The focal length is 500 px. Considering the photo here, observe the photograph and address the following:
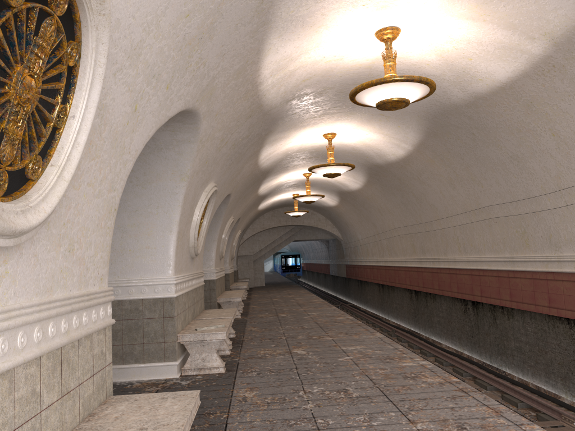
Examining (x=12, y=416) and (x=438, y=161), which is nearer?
(x=12, y=416)

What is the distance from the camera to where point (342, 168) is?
10.4 metres

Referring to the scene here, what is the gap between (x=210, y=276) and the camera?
12.1 meters

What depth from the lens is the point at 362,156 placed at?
12454 millimetres

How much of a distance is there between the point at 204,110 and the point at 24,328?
3.27 metres

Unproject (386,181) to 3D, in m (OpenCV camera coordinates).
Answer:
(2.66, -0.92, 13.47)

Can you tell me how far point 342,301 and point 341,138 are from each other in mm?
16315

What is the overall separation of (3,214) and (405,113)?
7.85 meters

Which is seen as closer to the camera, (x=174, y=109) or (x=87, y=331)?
(x=87, y=331)

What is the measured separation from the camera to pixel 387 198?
1464 centimetres

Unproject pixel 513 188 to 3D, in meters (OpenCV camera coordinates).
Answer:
(3.75, -0.45, 8.26)

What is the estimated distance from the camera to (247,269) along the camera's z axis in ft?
86.2

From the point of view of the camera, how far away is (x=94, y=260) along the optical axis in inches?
124

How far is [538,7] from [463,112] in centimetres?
287

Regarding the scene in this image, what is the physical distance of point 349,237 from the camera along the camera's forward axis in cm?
2320

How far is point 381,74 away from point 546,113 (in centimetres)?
227

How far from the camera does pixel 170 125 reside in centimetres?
523

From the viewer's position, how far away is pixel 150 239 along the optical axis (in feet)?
20.3

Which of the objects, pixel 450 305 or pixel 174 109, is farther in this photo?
pixel 450 305

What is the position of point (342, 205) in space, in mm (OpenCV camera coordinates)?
(2195, -412, 19765)

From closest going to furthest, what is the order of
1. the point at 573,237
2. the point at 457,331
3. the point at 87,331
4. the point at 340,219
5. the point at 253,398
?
the point at 87,331, the point at 253,398, the point at 573,237, the point at 457,331, the point at 340,219

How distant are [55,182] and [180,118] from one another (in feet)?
9.55

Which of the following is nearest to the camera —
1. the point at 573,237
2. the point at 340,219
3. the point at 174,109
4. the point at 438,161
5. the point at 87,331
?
the point at 87,331
